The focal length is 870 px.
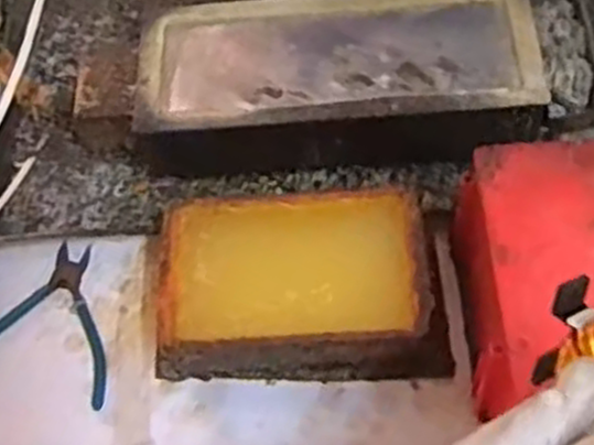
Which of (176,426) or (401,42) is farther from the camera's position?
(401,42)

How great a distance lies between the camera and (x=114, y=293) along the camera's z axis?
2.449ft

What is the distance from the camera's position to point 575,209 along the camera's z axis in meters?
0.618

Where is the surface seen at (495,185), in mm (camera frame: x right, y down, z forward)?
(145, -27, 634)

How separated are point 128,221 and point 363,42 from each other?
0.850 feet

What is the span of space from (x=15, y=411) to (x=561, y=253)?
1.440 ft

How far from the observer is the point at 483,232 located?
616 mm

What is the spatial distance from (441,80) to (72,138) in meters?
0.351

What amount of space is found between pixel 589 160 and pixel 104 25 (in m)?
0.528

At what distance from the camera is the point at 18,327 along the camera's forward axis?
0.733 m

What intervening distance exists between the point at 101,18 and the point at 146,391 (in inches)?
16.74

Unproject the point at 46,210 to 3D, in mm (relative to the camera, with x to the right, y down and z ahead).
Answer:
(-226, -10, 796)

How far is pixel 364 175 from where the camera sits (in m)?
0.778

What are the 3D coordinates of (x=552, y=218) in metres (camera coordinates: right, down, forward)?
(0.182, -0.003, 0.617)

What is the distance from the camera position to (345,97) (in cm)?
72.9

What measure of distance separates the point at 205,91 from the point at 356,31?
0.465ft

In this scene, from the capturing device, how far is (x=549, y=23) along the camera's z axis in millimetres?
748

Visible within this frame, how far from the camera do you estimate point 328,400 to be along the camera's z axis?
68.1 cm

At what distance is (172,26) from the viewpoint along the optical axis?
2.586 ft

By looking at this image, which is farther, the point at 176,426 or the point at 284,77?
the point at 284,77

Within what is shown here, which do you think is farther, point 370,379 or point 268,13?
point 268,13
